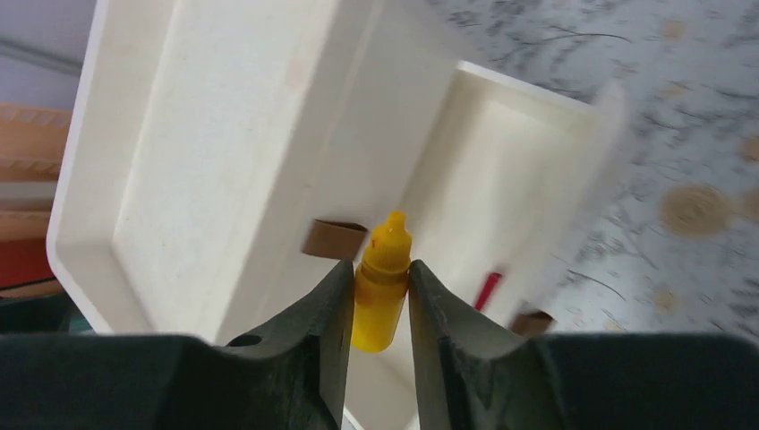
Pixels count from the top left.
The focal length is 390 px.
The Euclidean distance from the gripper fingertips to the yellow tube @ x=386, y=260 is 1.9 cm.
